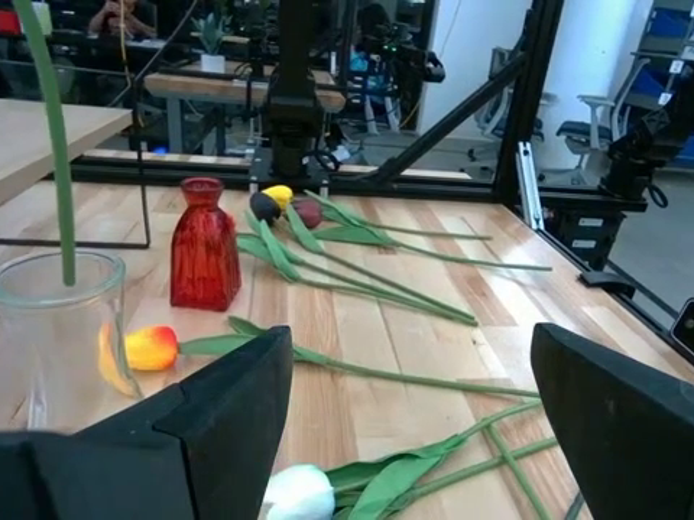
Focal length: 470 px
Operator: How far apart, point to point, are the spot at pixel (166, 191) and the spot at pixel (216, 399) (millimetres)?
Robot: 692 mm
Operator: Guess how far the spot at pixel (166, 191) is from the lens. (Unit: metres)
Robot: 0.705 m
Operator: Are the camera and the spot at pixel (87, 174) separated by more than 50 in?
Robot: no
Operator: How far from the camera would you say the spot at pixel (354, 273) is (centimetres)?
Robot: 52.5 cm
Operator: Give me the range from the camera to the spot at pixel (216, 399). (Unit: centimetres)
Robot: 7.0 cm
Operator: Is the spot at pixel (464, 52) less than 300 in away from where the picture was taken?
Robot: yes
